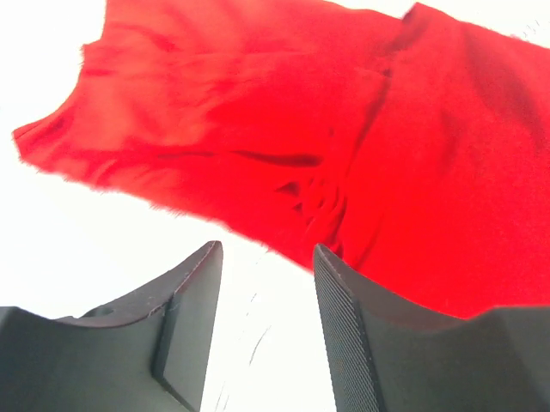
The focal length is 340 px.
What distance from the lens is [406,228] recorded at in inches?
7.43

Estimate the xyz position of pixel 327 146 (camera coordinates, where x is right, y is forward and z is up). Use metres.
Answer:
(0.035, 0.201, 0.037)

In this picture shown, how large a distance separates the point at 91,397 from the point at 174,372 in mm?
31

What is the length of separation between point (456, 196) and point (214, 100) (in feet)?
0.515

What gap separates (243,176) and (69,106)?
0.149m

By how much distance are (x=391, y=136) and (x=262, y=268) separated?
0.360 feet

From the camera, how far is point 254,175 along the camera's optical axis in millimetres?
210

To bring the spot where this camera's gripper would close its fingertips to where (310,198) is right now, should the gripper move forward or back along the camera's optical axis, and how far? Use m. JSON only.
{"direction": "forward", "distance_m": 0.052}

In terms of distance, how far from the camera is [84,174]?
0.245m

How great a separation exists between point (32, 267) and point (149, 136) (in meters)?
0.131

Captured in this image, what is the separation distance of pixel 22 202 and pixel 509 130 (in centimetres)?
33.4

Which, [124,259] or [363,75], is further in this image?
[124,259]

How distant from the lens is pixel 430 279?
0.182 metres

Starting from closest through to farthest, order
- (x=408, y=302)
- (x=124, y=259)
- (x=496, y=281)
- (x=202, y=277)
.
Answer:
(x=408, y=302)
(x=202, y=277)
(x=496, y=281)
(x=124, y=259)

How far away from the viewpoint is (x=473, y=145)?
0.615 feet

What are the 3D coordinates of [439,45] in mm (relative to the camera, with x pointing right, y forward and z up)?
(102, 199, 98)

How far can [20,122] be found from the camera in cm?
27.7

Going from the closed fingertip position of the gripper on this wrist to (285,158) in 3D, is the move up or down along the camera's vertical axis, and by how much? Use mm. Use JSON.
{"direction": "up", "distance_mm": 49}

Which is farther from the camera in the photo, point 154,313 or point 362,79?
point 362,79

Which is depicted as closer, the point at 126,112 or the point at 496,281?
the point at 496,281

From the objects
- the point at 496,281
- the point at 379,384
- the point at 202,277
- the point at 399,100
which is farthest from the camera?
the point at 399,100

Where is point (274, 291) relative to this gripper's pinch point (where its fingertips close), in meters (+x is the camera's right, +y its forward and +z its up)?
(0.005, 0.053, -0.031)

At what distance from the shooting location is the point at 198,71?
0.229 m

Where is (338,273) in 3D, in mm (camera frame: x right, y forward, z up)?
(22, 104, -20)

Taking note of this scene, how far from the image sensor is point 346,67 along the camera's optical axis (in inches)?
8.22

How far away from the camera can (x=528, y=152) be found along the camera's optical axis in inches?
7.10

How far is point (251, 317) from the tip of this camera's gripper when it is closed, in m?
0.071
